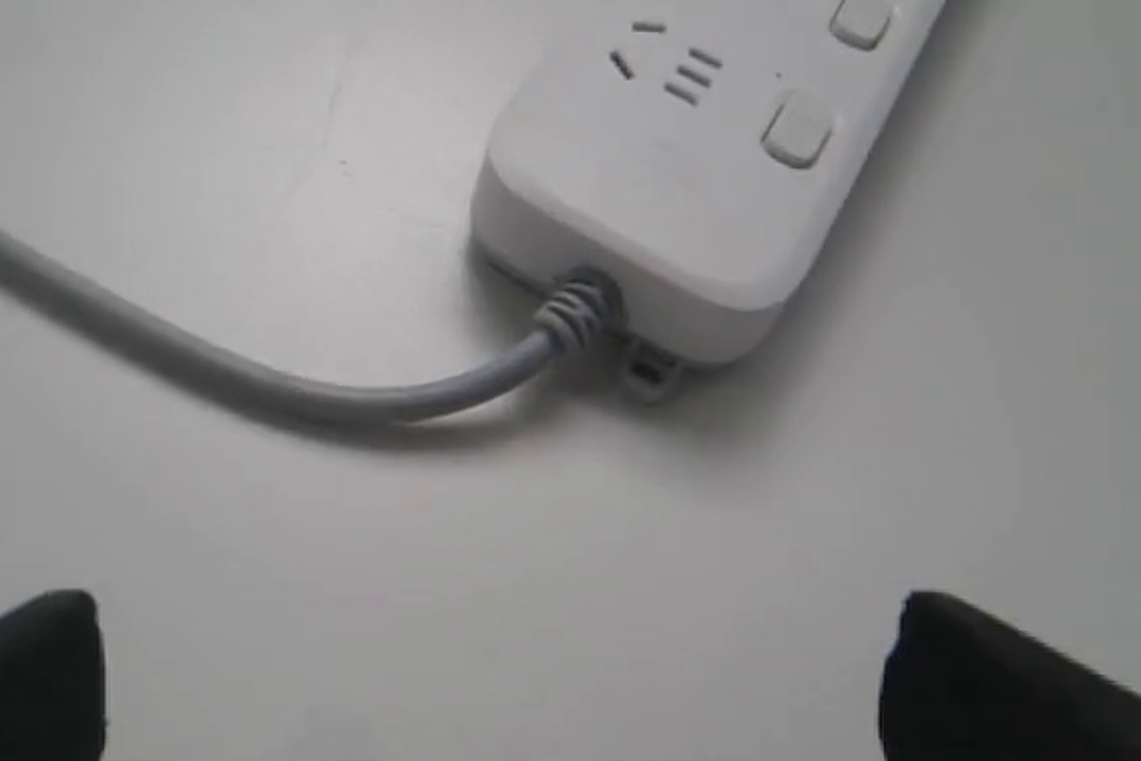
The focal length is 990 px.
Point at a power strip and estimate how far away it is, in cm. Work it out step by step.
Position in the image: (683, 149)
Opposite edges: (539, 68), (835, 218)
Size in the image = sqrt((835 - 539)^2 + (218 - 68)^2) = 332 px
Physical size: about 6.6 cm
Depth = focal length * physical size / size in the image = 990 * 6.6 / 332 = 19.7 cm
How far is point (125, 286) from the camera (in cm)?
20.8
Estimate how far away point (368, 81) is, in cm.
23.9
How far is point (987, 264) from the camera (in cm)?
23.6
